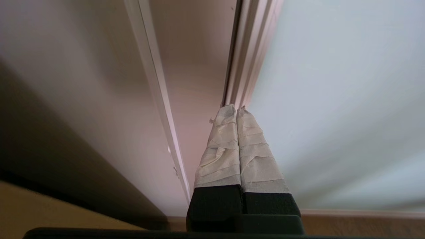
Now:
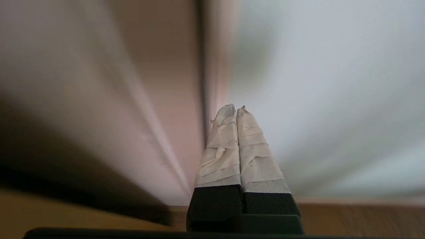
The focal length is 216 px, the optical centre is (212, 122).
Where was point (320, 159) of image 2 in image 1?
[323, 170]
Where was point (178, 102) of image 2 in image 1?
[199, 114]
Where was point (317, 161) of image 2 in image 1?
[320, 172]
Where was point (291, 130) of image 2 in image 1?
[299, 142]
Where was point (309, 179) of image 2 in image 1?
[310, 189]
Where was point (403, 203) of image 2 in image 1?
[397, 215]
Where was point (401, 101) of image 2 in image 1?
[402, 117]
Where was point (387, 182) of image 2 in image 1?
[383, 194]
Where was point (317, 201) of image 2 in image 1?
[315, 212]
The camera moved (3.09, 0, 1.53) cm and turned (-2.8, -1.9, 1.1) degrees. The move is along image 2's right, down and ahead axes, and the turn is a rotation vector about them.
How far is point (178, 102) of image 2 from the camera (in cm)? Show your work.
Match in image 1: (199, 114)
Lens distortion: small
With the camera's turn undone = (199, 114) rotated by (2.8, 1.9, -1.1) degrees = (206, 104)
Disparity in x = 206 − 178 = 28 px
Pixels from centre = 206 − 212 = -6 px
Depth = (focal length × move right − pixels from centre × move ahead) ÷ disparity = (216 × 3.09 − (-6) × 1.53) ÷ 28 = (667.44 − (-9.18)) ÷ 28 = 676.62 ÷ 28 = 24.2 cm
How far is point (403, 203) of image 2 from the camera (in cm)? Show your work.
Match in image 1: (397, 215)
Lens distortion: small
With the camera's turn undone = (397, 215) rotated by (2.8, 1.9, -1.1) degrees = (408, 202)
Disparity in x = 408 − 403 = 5 px, too small to triangulate
Depth ≈ 81.1 cm
